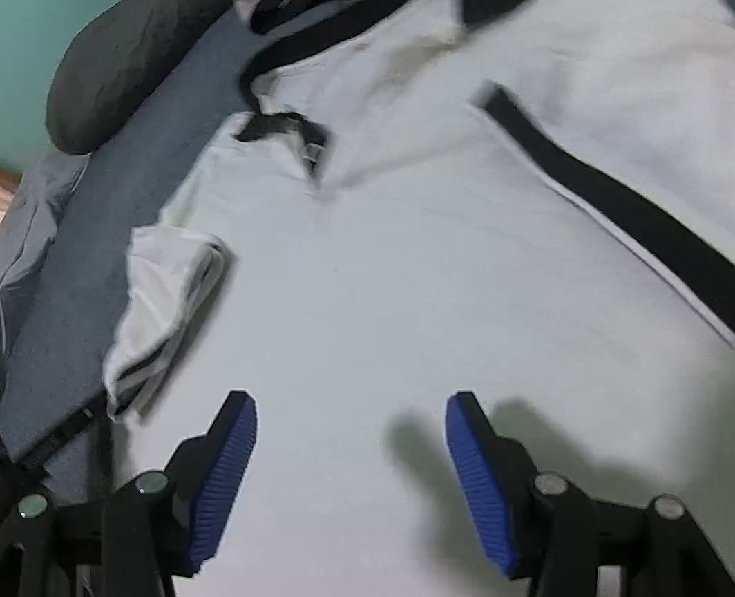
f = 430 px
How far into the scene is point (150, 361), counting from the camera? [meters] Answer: Around 0.285 meters.
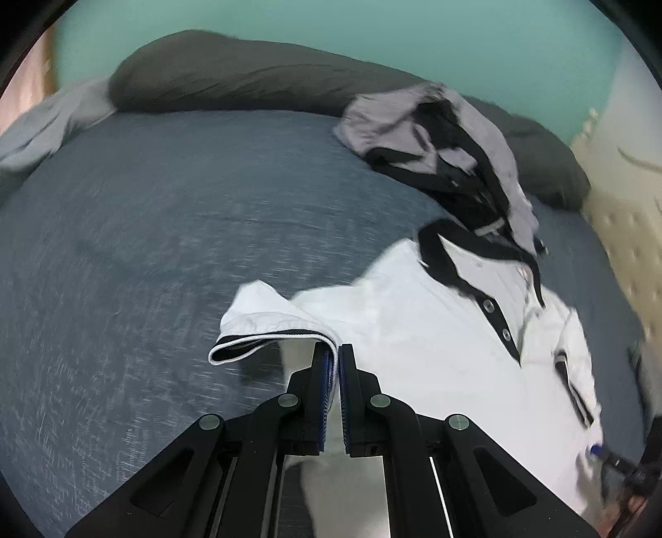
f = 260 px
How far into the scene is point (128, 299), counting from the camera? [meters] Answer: Around 0.189 meters.
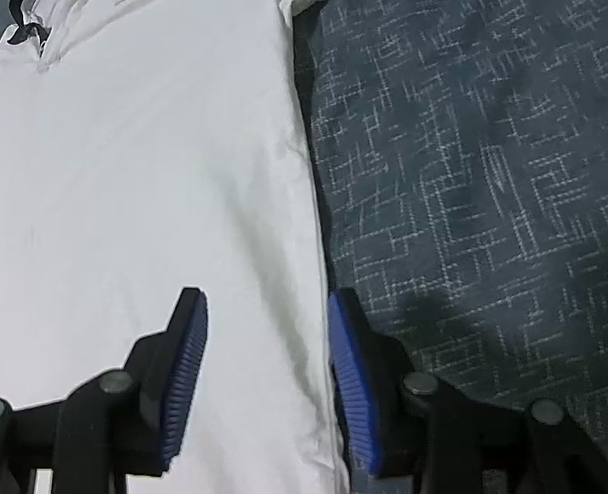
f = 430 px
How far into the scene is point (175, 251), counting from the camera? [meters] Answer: Around 0.224 meters.
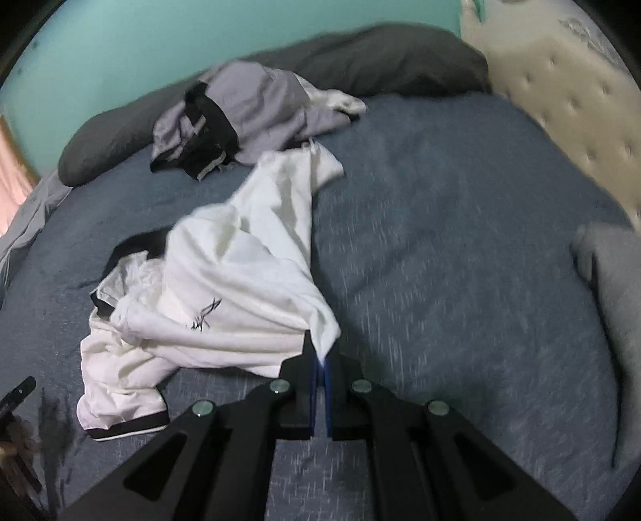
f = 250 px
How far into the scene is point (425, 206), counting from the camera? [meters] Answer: Around 0.336 meters.
